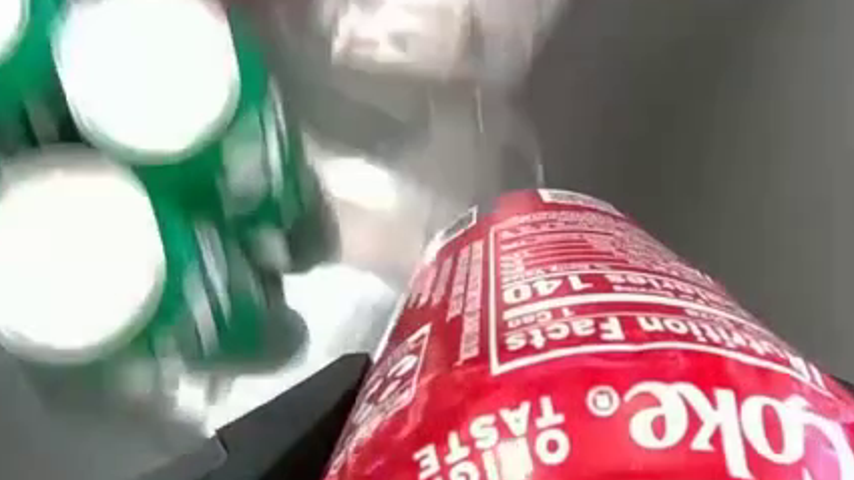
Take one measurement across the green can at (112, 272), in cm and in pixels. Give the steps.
Physical span: about 5.8 cm
Endpoints: (111, 162), (114, 355)
Span in the image = sqrt((114 - 111)^2 + (355 - 162)^2) = 193 px
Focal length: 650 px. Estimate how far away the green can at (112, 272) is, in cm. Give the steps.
Depth = focal length * physical span / span in the image = 650 * 5.8 / 193 = 19.5 cm
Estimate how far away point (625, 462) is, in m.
0.051
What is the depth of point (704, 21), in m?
0.385
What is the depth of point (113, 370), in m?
0.298
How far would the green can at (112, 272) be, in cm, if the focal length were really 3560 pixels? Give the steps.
Depth = focal length * physical span / span in the image = 3560 * 5.8 / 193 = 107.0 cm
